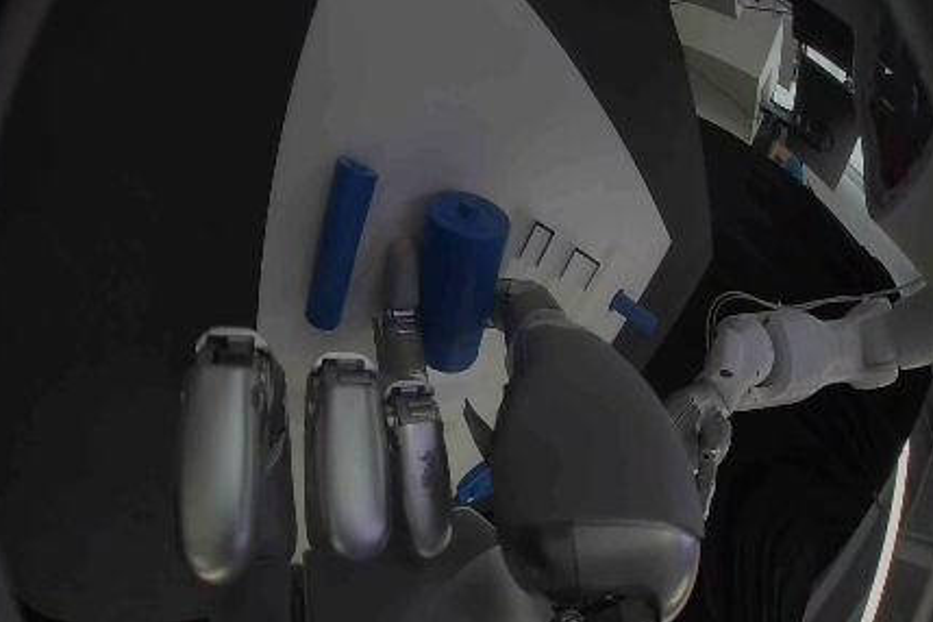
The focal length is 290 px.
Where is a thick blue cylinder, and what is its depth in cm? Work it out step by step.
Position in the image: (459, 272)
Edge pixels: (419, 275), (495, 291)
Size in the image = sqrt((495 - 419)**2 + (291 - 275)**2) = 78 px
Physical size ~ 3.0 cm
Distance from the camera = focal length * physical size / size in the image = 290 * 3.0 / 78 = 11.2 cm
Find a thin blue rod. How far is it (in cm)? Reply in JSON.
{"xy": [340, 238], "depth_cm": 8.8}
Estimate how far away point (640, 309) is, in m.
0.245
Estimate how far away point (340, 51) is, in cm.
6.8
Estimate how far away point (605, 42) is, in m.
0.113
